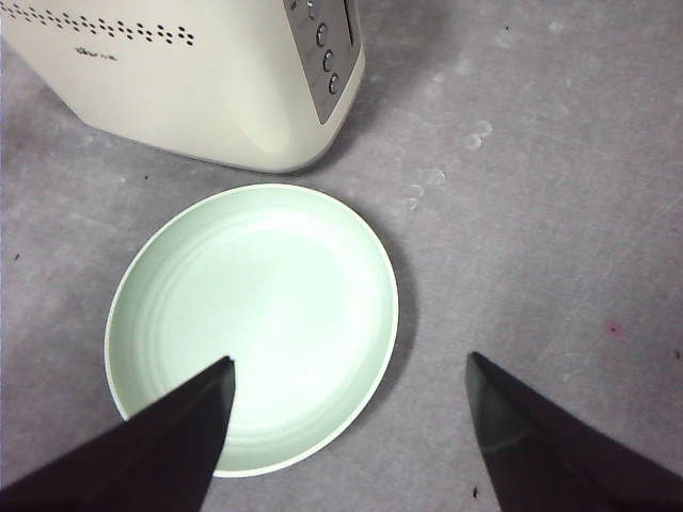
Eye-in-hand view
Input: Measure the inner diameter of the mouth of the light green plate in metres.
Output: 0.19
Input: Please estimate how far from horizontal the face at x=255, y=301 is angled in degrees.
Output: 2
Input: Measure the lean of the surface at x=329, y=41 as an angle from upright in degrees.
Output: 4
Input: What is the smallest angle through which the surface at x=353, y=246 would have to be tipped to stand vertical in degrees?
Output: 45
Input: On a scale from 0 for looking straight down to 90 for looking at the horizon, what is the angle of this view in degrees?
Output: 27
